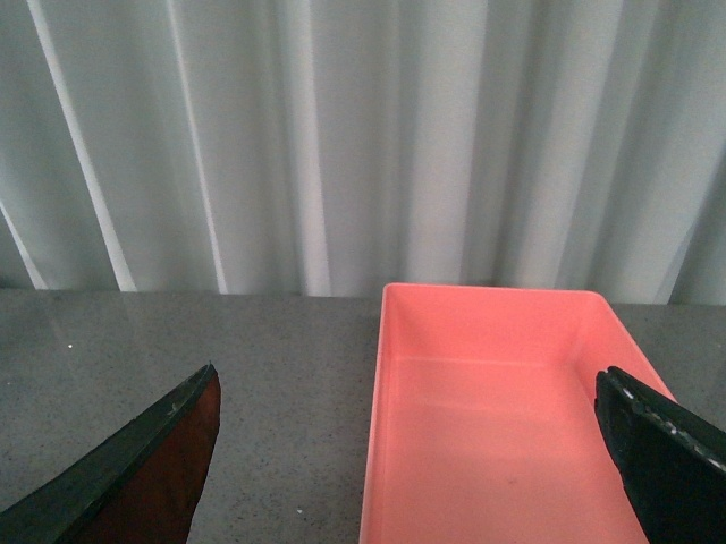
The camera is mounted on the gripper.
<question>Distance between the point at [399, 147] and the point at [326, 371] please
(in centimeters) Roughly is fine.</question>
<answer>31 centimeters</answer>
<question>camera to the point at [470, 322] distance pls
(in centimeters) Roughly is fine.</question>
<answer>53 centimeters</answer>
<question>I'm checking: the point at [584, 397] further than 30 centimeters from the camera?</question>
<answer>yep</answer>
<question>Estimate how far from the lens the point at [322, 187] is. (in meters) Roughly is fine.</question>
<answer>0.61 meters</answer>
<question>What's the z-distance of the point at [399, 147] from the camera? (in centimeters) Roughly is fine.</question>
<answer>61 centimeters</answer>
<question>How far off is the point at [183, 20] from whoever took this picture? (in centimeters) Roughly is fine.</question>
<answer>51 centimeters</answer>
